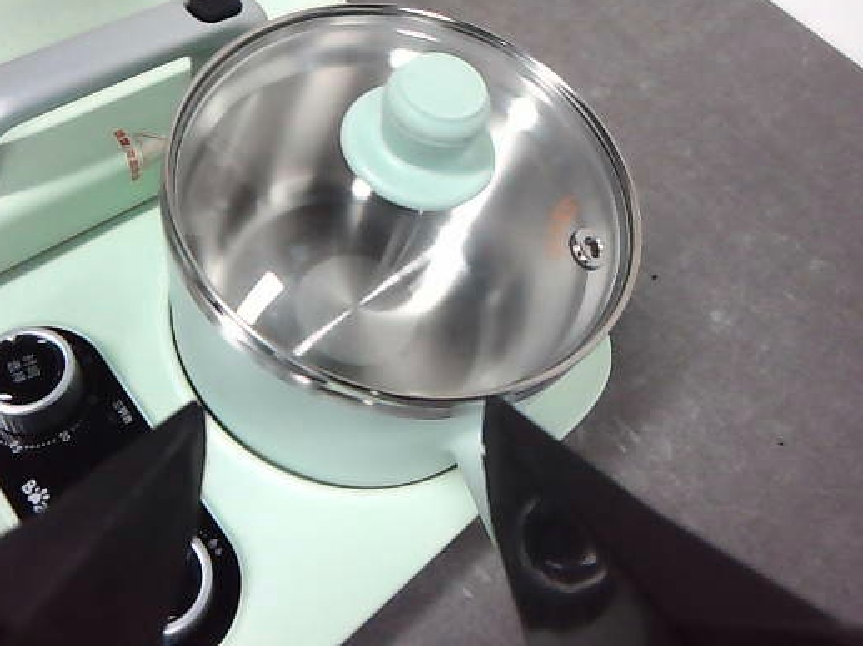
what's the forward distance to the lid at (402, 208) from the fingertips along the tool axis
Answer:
Approx. 4.9 inches.
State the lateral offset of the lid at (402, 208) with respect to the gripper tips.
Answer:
Right: 0.7 inches.
